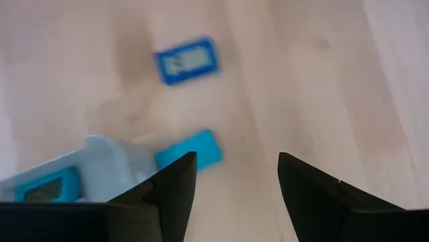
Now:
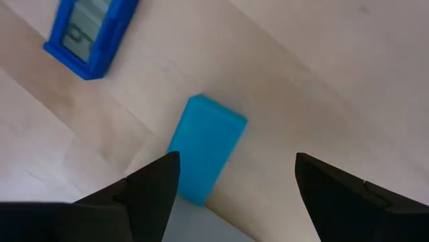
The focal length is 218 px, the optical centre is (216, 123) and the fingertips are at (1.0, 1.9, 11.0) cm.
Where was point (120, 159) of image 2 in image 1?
[138, 129]
